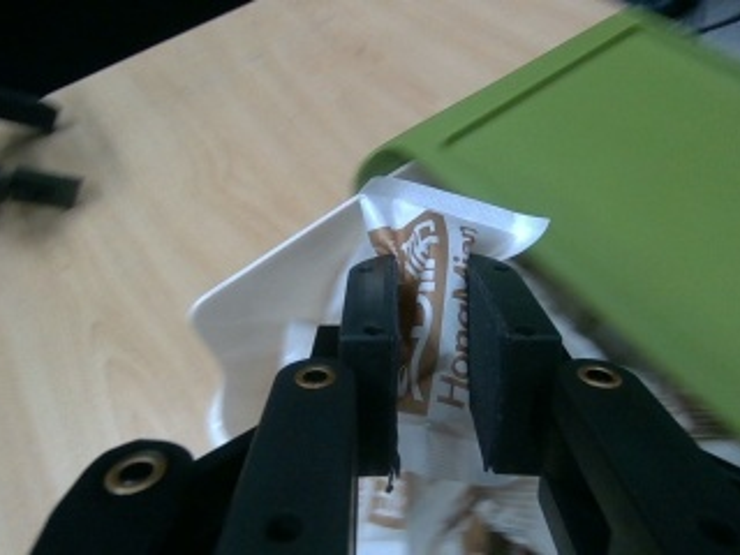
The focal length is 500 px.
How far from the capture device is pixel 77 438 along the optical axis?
260 millimetres

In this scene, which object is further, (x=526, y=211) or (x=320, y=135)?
(x=320, y=135)

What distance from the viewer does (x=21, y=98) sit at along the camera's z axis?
383mm

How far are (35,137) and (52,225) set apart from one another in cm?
10.7

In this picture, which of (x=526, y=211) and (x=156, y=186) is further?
(x=156, y=186)

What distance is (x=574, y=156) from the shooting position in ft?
0.55

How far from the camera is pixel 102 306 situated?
30.5 cm

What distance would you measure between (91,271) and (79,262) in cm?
1.4

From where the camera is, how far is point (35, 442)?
261 millimetres

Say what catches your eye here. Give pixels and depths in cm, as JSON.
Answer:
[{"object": "green lid", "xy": [699, 197], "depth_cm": 15.2}]

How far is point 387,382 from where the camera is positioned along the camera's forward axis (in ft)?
0.25

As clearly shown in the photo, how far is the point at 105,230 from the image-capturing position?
0.34 m

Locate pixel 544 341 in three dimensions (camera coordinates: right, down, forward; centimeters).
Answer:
(2.6, 0.9, 7.3)

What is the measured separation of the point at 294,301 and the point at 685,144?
14.6 cm

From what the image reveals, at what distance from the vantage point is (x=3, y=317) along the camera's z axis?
307mm

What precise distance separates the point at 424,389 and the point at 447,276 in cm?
2.4

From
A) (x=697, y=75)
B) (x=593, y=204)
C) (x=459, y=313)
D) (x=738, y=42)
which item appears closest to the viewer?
(x=459, y=313)

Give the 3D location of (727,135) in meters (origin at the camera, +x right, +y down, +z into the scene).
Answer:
(0.121, -0.048, 0.166)
